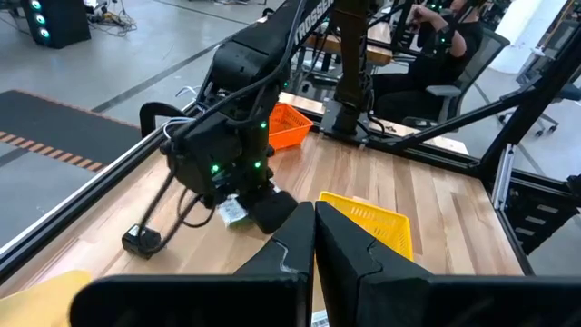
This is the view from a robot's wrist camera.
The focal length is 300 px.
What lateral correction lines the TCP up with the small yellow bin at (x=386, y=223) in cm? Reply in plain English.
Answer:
The sideways correction needed to align the end effector with the small yellow bin is 15.2 centimetres right.
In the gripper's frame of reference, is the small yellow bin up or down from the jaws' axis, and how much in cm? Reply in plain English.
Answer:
In the gripper frame, the vertical correction needed to align with the small yellow bin is 21.4 centimetres down.
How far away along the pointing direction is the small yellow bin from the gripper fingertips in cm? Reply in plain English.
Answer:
The along-axis distance from the fingertips to the small yellow bin works out to 35.2 centimetres.
